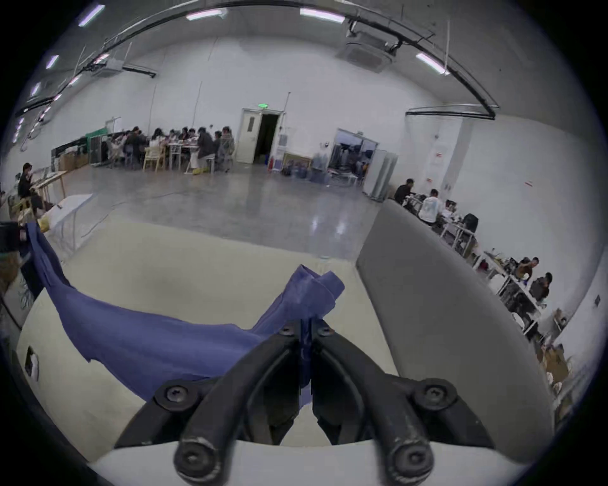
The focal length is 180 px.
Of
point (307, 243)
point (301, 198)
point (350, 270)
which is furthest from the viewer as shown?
point (301, 198)

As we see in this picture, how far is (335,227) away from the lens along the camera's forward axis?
10.045ft

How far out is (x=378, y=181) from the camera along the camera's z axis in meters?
5.596

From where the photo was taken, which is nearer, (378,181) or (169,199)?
(169,199)

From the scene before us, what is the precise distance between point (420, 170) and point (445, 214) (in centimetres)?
420.7

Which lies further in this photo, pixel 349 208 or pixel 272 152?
pixel 272 152

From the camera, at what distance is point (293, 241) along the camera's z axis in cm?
230.7

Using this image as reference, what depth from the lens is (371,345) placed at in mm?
688

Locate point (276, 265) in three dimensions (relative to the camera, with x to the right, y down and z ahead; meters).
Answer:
(-0.156, 0.132, 1.023)

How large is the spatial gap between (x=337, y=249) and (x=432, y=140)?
7.292 metres

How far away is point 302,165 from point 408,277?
577.8 centimetres

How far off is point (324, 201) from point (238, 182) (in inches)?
84.38

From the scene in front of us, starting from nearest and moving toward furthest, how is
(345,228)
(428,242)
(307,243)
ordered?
(428,242) → (307,243) → (345,228)

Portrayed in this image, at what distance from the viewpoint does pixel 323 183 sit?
19.149ft

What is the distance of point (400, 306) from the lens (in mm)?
700

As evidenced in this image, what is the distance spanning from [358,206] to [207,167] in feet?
13.781

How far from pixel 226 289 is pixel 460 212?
7.359 metres

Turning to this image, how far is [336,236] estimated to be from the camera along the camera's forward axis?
108.68 inches

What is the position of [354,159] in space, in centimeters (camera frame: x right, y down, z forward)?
(194.1, -320.1, 622.6)

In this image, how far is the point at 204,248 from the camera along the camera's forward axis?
977 millimetres

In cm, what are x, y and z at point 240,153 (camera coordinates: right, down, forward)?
(-235.6, -329.7, 586.5)

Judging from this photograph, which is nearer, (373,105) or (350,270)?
(350,270)

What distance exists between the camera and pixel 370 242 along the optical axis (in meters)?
1.061
